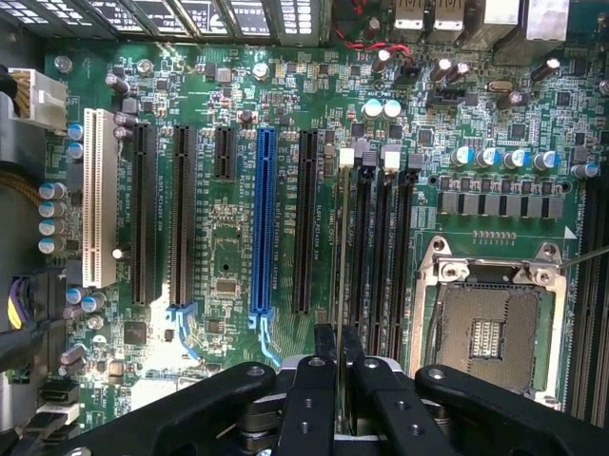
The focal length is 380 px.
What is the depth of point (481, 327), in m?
0.189
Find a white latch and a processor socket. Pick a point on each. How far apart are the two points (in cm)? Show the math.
White latch: pixel (344, 158), depth ~ 16.9 cm
Processor socket: pixel (485, 332), depth ~ 18.9 cm
Gap in the image plane ~ 11.3 cm
Depth gap = 18.9 - 16.9 = 2.0 cm
Straight-line distance = sqrt(gap in the image plane**2 + depth gap**2) = sqrt(11.3**2 + 2.0**2) = 11.5 cm
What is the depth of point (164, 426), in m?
0.079
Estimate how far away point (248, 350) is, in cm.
19.4
